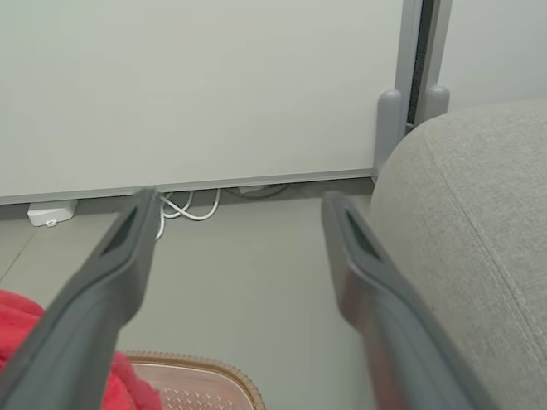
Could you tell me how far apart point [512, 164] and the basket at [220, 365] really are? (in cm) The distance separating point [512, 164] and the basket at [220, 365] is roughly 32.8 cm.
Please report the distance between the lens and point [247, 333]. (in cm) From the lens, point [247, 333] is about 63.5 cm away.
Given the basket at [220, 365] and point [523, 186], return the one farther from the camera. Between the basket at [220, 365] and point [523, 186], the more distant from the lens is the basket at [220, 365].
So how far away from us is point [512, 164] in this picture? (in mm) Measured from the camera, point [512, 164] is 331 mm away.
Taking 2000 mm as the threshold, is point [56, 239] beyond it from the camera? no
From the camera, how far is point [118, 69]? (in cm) Point [118, 69] lies at roughly 66.2 cm from the camera.
